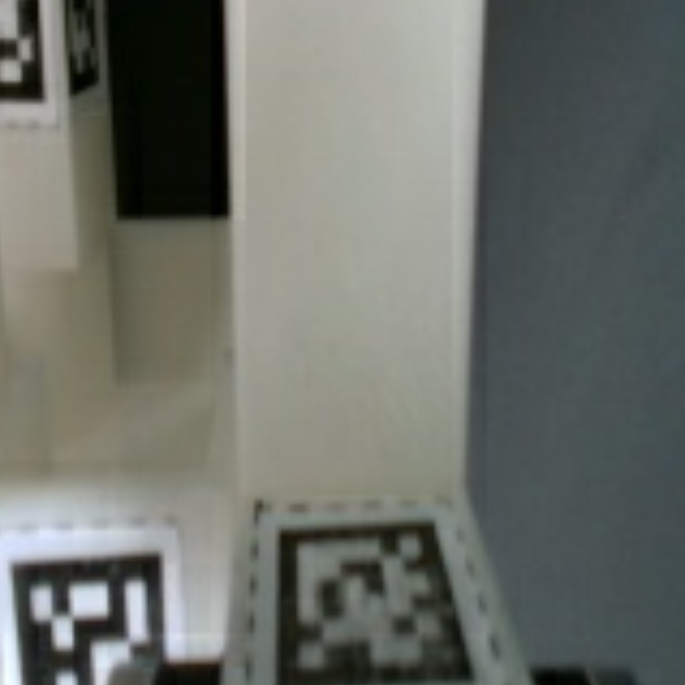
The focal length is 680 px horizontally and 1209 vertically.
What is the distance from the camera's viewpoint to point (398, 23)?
0.072 m

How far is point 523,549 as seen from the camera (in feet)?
0.677

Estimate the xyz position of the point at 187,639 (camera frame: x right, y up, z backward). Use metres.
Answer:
(-0.020, -0.021, -0.086)

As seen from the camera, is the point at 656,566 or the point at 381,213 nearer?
the point at 381,213

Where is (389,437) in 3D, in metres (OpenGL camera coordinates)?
(0.005, -0.006, -0.079)

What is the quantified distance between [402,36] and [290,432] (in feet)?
0.091

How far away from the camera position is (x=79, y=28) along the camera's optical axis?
0.140m

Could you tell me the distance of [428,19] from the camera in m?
0.072

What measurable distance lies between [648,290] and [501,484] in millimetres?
51

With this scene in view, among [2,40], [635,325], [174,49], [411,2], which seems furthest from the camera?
[635,325]

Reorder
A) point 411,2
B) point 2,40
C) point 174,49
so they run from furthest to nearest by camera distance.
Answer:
1. point 174,49
2. point 2,40
3. point 411,2

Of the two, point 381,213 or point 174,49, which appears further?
point 174,49

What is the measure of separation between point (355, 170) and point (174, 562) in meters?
0.036

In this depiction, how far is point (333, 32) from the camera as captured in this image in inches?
2.83

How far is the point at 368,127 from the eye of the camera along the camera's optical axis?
0.074 m

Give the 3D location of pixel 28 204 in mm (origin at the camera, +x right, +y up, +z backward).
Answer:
(-63, 16, -135)

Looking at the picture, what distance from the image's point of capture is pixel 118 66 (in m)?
0.173

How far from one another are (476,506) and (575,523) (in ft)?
0.100

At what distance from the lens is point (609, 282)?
0.639ft

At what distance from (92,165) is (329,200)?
0.089 m

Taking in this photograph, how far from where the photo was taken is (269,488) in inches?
3.12
